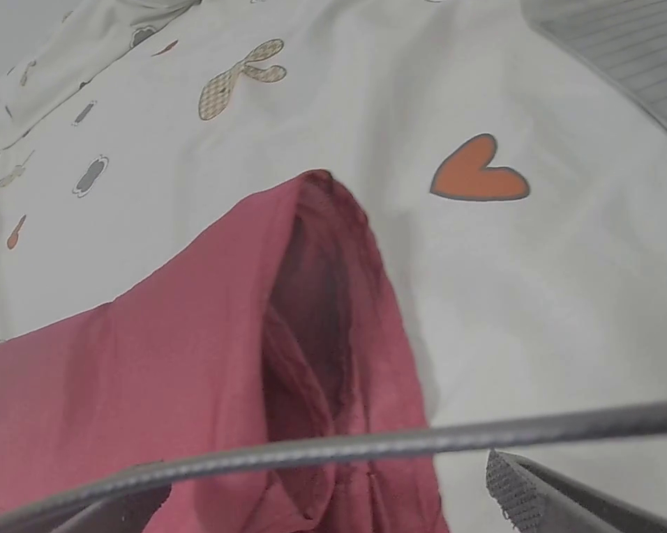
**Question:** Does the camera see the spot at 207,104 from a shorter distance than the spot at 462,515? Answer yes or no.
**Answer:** No.

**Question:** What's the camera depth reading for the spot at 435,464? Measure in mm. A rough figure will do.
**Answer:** Approx. 94 mm.

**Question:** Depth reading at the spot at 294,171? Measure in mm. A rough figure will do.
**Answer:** Approx. 179 mm.

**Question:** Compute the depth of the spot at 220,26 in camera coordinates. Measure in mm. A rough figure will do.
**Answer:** Approx. 332 mm.

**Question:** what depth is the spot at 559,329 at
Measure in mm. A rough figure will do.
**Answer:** Approx. 99 mm.

